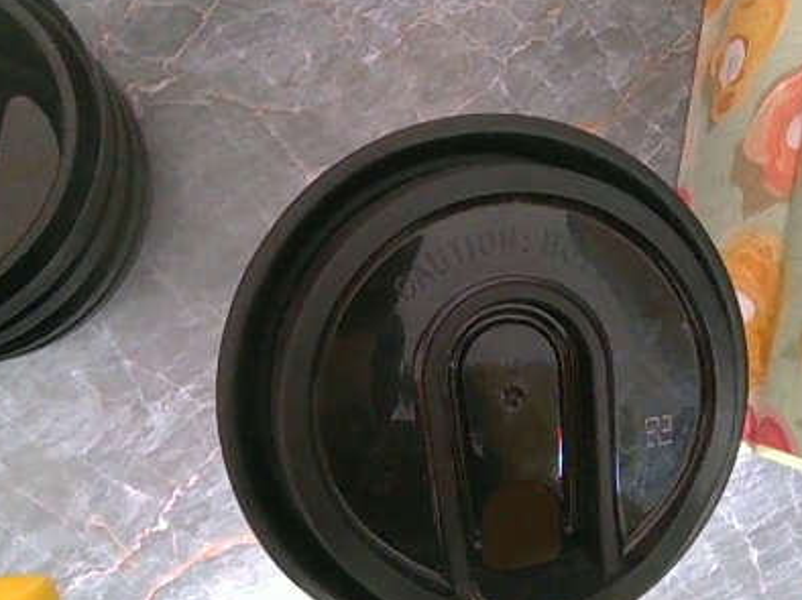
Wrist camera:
[request] the glossy black lid near 489,377, width
Report lengths in inches. Return JSON.
[reply] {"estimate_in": 3.2}
[request] What's the distance to the glossy black lid near 489,377 from the camera position? Report lengths in inches. Return JSON.
[reply] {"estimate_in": 4.8}
